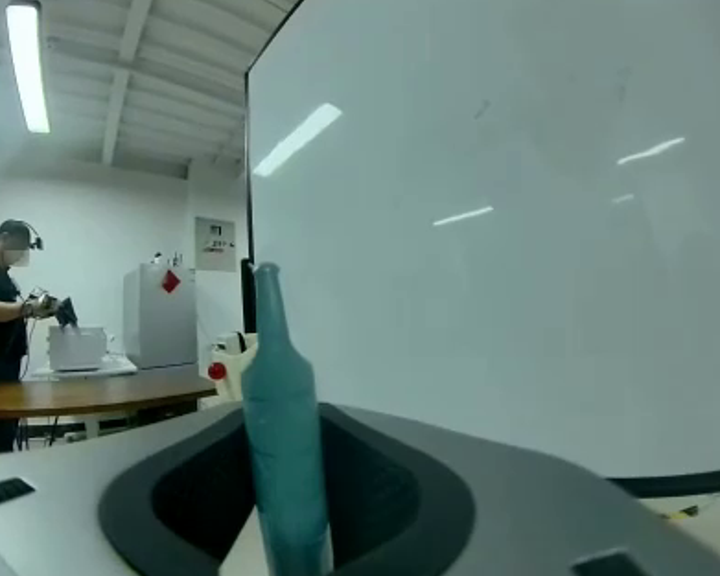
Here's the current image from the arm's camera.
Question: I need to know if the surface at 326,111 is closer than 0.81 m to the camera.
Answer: yes

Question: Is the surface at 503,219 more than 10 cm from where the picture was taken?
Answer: yes

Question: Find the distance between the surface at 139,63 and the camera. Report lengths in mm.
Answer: 1179 mm

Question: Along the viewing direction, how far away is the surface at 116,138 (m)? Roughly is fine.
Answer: 1.79 m

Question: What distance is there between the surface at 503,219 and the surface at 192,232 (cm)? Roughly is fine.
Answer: 288 cm

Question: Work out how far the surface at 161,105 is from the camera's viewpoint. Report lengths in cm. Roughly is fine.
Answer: 167 cm

